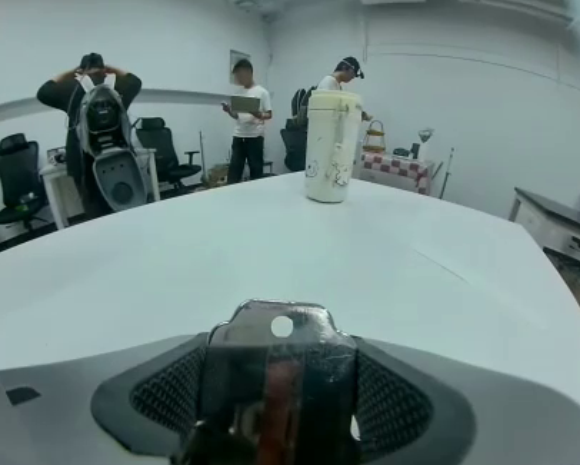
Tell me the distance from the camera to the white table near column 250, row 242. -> The depth at the white table near column 250, row 242 is 0.22 metres.
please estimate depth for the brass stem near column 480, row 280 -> I can't see the brass stem here.
